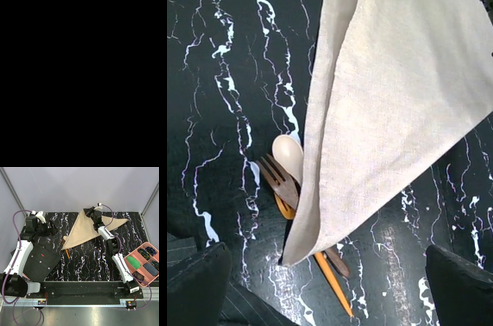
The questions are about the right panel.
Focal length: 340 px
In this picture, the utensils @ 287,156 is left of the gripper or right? Left
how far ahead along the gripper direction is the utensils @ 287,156 Approximately 201 mm
